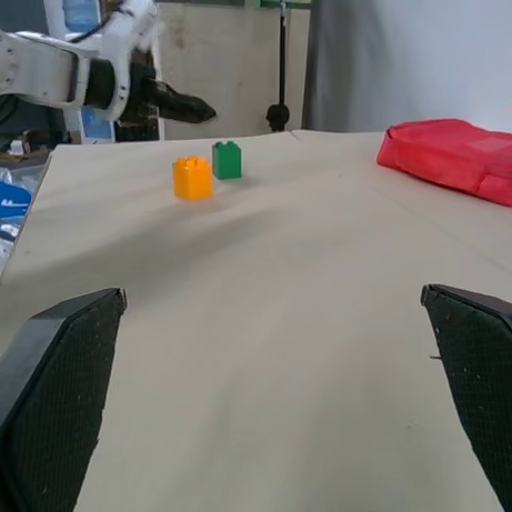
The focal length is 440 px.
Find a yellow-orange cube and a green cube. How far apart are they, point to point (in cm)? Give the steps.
Yellow-orange cube: at (191, 172), depth ≈ 46.9 cm
Green cube: at (226, 152), depth ≈ 54.3 cm
Gap across the image ≈ 5.1 cm
Depth gap = 54.3 - 46.9 = 7.4 cm
Straight-line distance = √(gap across the image² + depth gap²) = √(5.1² + 7.4²) = 9.0 cm
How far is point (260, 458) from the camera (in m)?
0.20
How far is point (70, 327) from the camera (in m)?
0.07
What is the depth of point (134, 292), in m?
0.32
